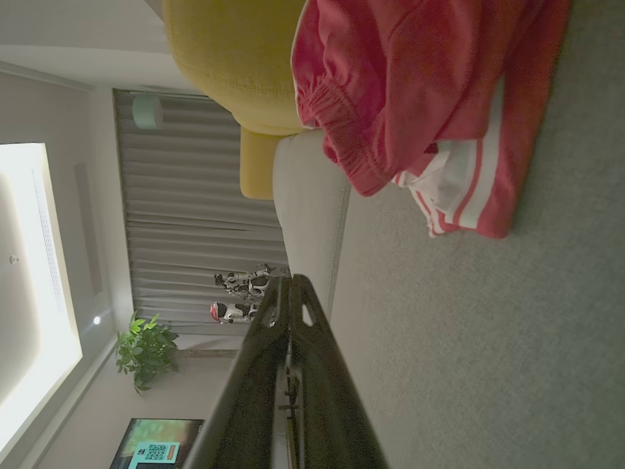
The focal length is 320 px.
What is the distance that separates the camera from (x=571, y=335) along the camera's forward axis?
13.1 cm

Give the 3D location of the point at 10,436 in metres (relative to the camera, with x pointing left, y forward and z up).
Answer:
(2.483, 2.226, -1.655)

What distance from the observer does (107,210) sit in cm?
362.6

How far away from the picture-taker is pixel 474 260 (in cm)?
18.2

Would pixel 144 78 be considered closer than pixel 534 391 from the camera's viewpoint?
No

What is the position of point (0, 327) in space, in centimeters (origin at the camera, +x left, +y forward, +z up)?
(246.0, 222.6, -72.2)

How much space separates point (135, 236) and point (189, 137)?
1.373 meters

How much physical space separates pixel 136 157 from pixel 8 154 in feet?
4.424

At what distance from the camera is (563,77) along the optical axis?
141 mm

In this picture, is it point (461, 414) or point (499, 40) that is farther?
point (461, 414)

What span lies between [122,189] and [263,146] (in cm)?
196.3

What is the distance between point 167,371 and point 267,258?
1.776 m

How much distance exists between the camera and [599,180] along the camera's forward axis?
125 mm

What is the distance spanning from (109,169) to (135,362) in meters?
2.184

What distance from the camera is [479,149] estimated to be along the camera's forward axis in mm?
166

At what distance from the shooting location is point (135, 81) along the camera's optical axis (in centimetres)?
275.6

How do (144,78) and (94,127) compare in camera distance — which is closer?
(144,78)

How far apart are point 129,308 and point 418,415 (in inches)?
180.68

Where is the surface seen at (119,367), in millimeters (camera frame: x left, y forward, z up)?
(2104, 3217, -1441)

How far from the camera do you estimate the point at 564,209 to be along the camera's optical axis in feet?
0.451

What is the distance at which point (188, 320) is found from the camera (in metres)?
4.165

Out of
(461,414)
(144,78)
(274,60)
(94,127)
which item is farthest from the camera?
(94,127)

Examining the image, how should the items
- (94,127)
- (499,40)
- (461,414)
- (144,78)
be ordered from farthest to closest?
(94,127)
(144,78)
(461,414)
(499,40)
